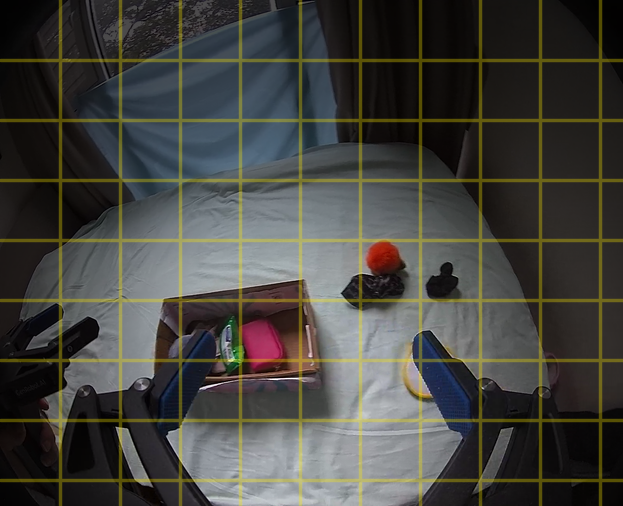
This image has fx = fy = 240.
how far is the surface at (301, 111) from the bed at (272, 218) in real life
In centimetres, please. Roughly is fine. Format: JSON {"answer_cm": 58}
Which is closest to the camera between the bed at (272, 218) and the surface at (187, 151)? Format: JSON {"answer": "bed at (272, 218)"}
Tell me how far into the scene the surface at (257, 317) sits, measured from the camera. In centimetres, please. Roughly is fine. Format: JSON {"answer_cm": 50}
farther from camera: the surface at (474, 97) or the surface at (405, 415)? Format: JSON {"answer": "surface at (474, 97)"}
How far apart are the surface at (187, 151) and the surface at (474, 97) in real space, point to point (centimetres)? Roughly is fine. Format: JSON {"answer_cm": 127}
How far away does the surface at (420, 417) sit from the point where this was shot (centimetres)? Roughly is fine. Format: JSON {"answer_cm": 33}
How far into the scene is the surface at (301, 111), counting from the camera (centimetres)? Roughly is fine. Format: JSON {"answer_cm": 89}
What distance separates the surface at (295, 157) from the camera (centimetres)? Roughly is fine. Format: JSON {"answer_cm": 76}
